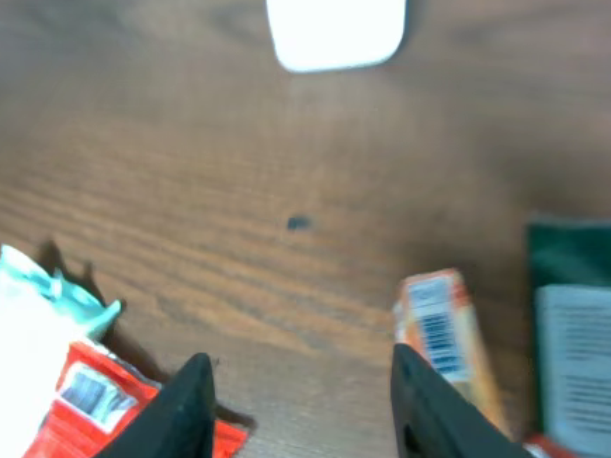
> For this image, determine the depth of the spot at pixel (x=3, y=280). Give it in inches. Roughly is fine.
The camera is 11 in from the spot at pixel (x=3, y=280).
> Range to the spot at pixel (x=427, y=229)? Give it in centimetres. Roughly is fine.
Roughly 28 cm from the viewpoint.
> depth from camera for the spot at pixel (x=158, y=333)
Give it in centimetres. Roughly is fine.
27 cm or so.
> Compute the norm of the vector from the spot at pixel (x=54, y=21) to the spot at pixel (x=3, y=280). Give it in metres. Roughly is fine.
Estimated: 0.26 m.
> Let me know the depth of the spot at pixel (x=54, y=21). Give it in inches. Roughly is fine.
Around 16 in.
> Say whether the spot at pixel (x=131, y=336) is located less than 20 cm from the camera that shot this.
no
